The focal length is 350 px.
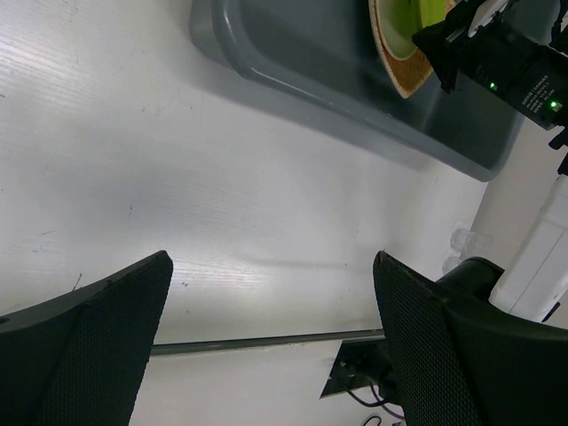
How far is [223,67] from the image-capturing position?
0.384 m

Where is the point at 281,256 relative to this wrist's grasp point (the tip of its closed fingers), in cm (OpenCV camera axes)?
(0.3, 4.4, 36.7)

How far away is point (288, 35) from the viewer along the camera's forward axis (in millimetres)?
410

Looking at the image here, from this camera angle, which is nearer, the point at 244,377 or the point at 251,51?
the point at 251,51

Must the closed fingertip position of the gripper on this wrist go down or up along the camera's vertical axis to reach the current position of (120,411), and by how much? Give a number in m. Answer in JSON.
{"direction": "down", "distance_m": 0.041}

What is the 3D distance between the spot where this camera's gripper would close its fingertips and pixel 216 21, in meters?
0.169

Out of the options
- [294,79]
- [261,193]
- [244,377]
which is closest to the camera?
[294,79]

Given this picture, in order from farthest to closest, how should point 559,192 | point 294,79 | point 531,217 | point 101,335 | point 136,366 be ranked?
1. point 531,217
2. point 559,192
3. point 294,79
4. point 136,366
5. point 101,335

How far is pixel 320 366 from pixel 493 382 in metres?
0.634

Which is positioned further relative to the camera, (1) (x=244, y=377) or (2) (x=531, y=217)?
(2) (x=531, y=217)

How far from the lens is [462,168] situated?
47.6 centimetres

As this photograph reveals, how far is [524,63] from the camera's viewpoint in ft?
1.078

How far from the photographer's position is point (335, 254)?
0.587m

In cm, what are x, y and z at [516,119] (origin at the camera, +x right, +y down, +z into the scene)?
(34.8, -14.5, 51.7)

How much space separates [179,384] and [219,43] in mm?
426

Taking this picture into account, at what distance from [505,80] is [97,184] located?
41.6 centimetres

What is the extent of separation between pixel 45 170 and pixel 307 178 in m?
0.313

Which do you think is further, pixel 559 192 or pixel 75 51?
pixel 559 192

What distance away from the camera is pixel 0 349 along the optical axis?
0.061m

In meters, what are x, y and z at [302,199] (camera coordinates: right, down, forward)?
(0.026, -0.025, 0.507)

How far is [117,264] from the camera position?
0.378 meters

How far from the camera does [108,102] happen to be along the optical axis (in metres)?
0.329

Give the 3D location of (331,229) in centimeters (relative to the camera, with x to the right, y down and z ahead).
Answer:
(7.6, 2.1, 56.3)

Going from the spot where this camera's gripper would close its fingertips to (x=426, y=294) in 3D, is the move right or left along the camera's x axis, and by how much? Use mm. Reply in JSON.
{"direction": "right", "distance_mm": 45}

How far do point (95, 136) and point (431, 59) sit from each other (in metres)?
0.394

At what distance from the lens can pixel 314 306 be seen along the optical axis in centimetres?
59.3

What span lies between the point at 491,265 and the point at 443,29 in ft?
1.006
